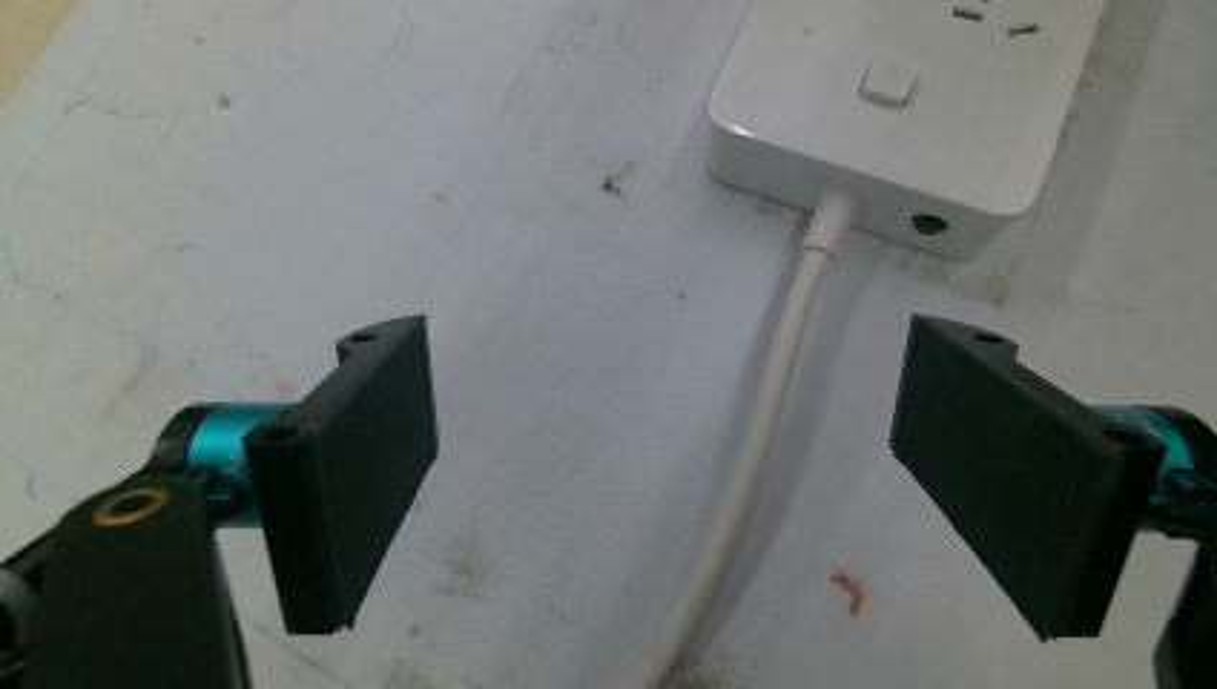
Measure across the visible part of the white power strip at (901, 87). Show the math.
True size ≈ 8.5 cm
Edges: (738, 34), (1054, 138)
Size in pixels = √((1054 - 738)² + (138 - 34)²) = 333 px
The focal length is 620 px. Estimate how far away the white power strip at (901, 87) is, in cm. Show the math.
Distance = focal length · true size / size in pixels = 620 · 8.5 / 333 = 15.8 cm
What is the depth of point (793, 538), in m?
0.164
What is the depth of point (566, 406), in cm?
18.2
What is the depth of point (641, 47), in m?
0.211
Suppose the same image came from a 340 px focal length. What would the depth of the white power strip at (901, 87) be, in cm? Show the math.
Distance = focal length · true size / size in pixels = 340 · 8.5 / 333 = 8.7 cm
